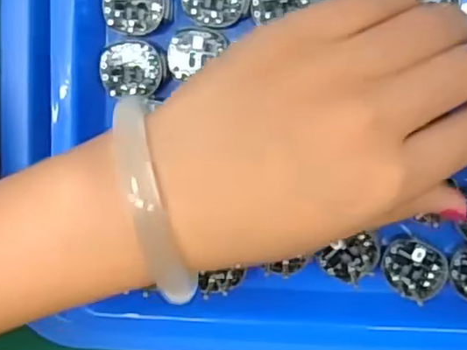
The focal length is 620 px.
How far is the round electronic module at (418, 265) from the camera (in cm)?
27.6
